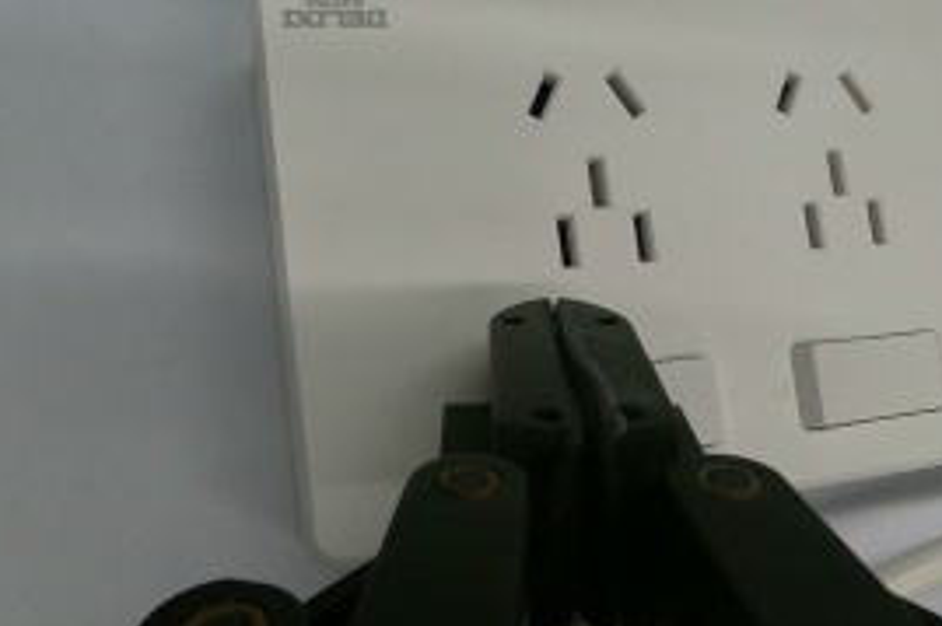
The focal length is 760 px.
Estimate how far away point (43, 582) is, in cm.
11.6
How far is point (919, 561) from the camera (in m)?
0.143
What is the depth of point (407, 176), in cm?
11.2
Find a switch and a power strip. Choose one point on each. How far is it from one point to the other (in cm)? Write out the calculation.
Switch: at (870, 379), depth ≈ 12.6 cm
Power strip: at (880, 190), depth ≈ 13.2 cm
Offset in the image plane ≈ 3.3 cm
Depth offset = 13.2 - 12.6 = 0.6 cm
Total distance = √(offset in the image plane² + depth offset²) = √(3.3² + 0.6²) = 3.4 cm
